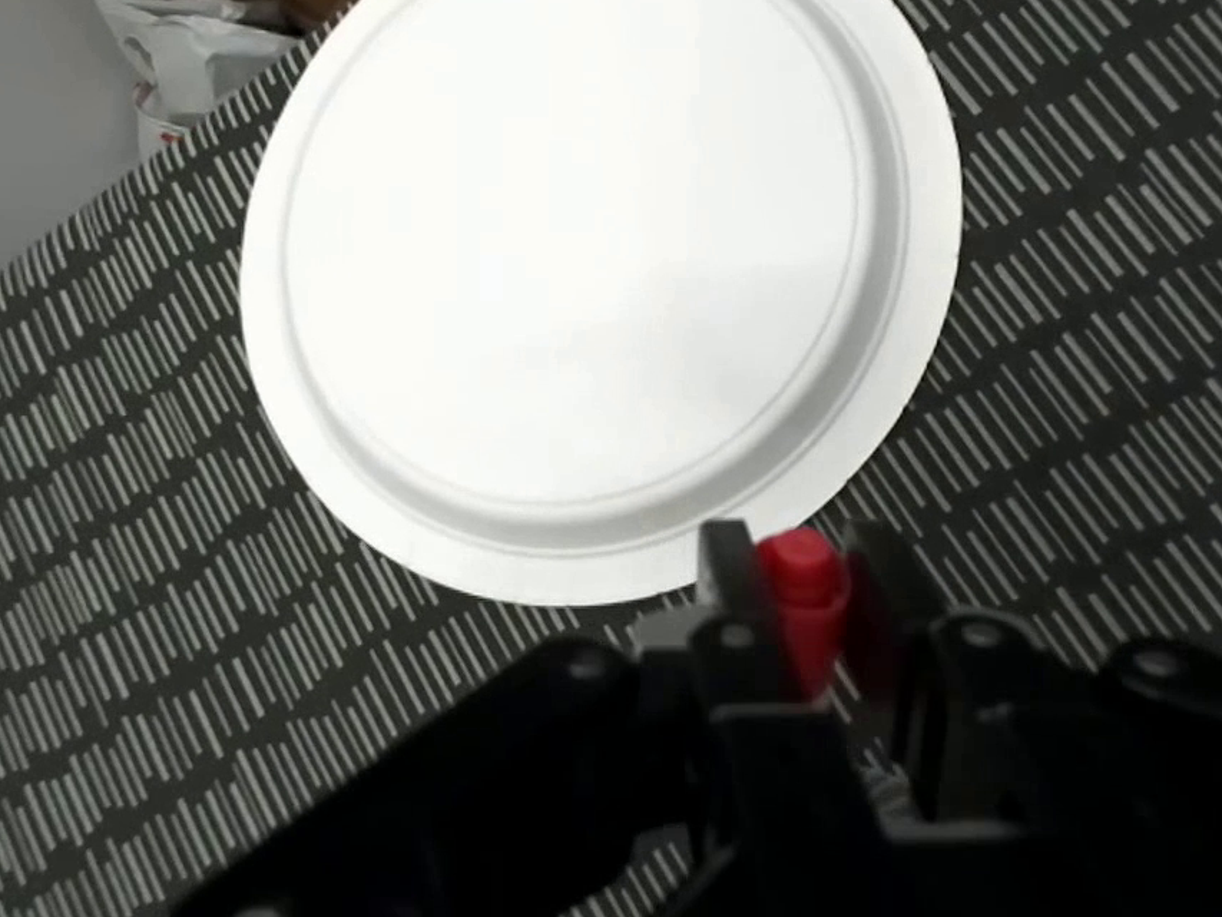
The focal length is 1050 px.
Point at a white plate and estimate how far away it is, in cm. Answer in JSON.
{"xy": [603, 219], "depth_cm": 36.4}
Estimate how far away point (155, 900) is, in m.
0.375
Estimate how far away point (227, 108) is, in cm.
41.9
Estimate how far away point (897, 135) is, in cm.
34.0
